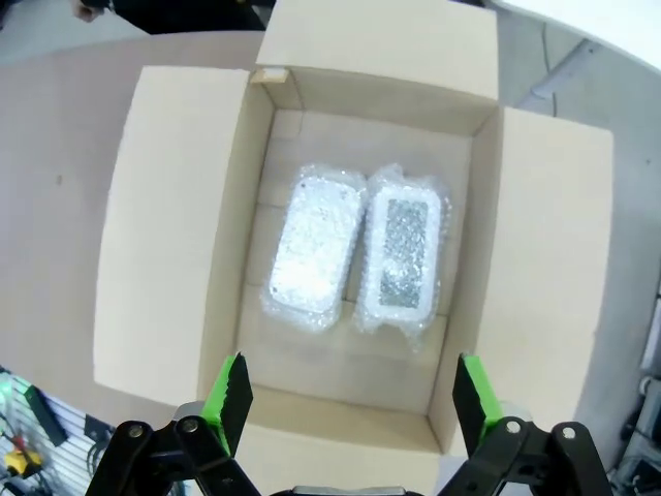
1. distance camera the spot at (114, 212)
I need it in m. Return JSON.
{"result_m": 0.328}
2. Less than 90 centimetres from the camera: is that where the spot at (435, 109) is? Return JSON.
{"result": true}
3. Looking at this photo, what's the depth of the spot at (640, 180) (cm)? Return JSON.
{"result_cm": 110.5}
